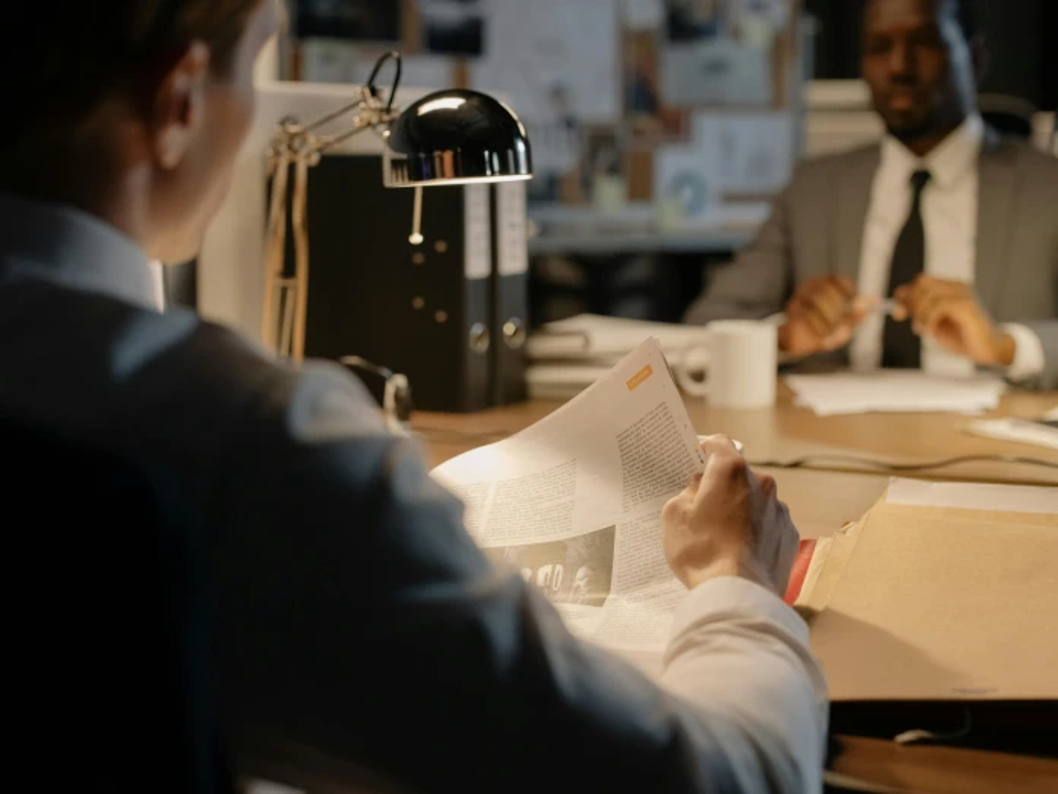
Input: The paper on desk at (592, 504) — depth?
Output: 6.0 ft
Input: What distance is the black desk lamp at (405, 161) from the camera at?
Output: 7.2 ft
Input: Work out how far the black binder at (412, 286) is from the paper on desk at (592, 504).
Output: 3.0 ft
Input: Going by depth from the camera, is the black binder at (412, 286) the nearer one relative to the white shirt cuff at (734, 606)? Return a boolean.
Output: false
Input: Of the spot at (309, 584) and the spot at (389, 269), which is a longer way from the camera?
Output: the spot at (389, 269)
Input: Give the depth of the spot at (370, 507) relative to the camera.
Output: 4.2 ft
